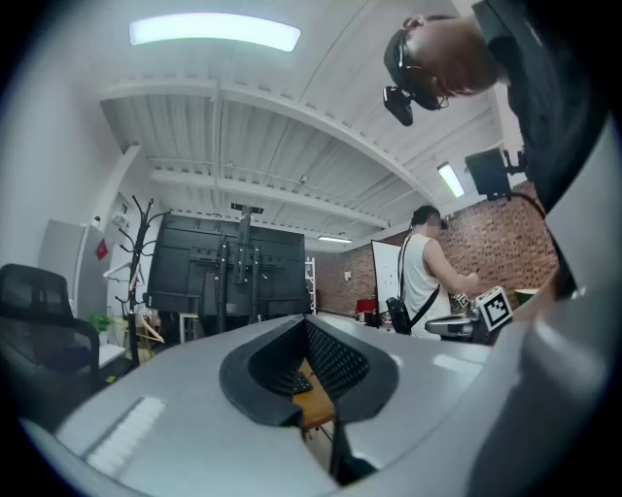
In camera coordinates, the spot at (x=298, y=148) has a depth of 1.75 m.
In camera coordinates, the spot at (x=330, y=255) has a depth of 5.49 m.
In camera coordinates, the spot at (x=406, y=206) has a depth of 3.16 m.
